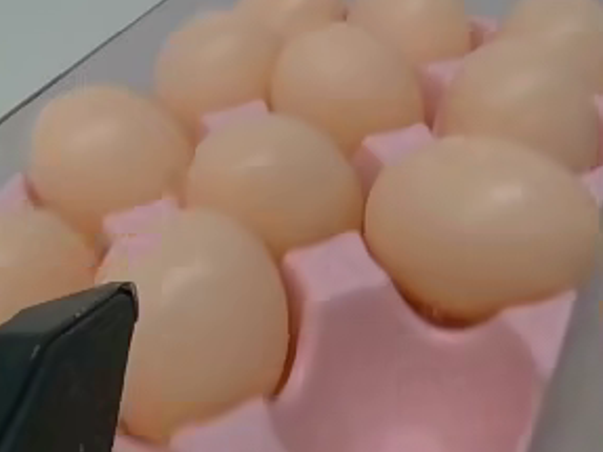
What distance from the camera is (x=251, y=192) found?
0.173 metres

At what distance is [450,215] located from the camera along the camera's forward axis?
16.2 cm

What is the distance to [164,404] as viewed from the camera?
147 mm

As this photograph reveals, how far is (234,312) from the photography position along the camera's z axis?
0.152 m

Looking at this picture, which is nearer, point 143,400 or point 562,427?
point 143,400

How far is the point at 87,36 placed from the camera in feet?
1.110

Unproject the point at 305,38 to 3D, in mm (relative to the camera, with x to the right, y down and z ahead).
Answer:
(1, -48, 217)

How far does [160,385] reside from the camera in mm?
147

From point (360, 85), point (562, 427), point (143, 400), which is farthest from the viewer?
point (360, 85)

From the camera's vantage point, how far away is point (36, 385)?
2.88 inches

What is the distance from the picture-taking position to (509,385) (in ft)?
0.501

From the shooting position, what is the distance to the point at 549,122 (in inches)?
7.59

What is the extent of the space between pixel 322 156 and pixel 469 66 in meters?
0.048

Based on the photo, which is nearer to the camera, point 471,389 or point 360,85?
point 471,389

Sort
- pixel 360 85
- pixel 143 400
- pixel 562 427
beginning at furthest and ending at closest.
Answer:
pixel 360 85 → pixel 562 427 → pixel 143 400

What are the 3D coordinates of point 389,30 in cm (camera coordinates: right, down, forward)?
(2.6, -5.7, 24.6)

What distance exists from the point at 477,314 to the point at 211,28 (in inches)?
4.63

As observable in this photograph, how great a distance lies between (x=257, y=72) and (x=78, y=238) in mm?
73

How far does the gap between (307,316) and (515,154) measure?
0.055m

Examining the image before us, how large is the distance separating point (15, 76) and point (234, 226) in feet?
0.610

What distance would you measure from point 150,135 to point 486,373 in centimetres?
9.8

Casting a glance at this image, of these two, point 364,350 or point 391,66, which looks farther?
point 391,66

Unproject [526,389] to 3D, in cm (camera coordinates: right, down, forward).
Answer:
(4.1, 3.0, 14.9)
